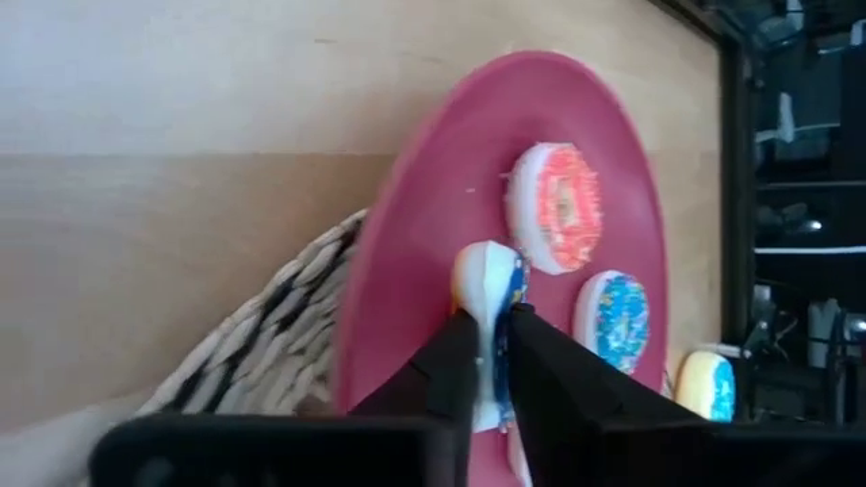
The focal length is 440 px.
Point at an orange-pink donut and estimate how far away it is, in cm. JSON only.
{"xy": [558, 204], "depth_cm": 15.3}
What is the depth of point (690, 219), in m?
0.379
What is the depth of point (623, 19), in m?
0.256
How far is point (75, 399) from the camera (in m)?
0.079
